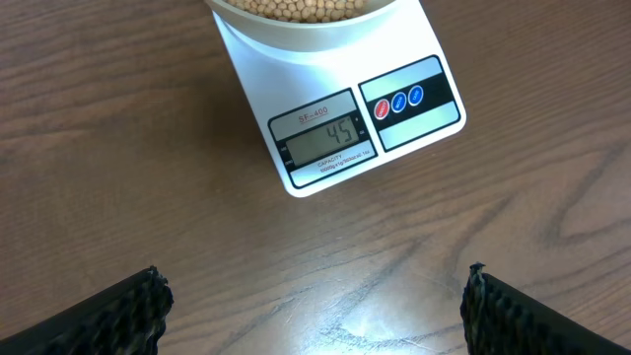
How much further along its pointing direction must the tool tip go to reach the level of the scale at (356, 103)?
Ignoring sideways offset, the scale is ahead of the fingertips along the tool axis by 16.7 cm.
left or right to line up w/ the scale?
The scale is positioned to the gripper's right.
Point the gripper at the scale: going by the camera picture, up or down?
For pointing at the scale, the required shift in the wrist image is up.
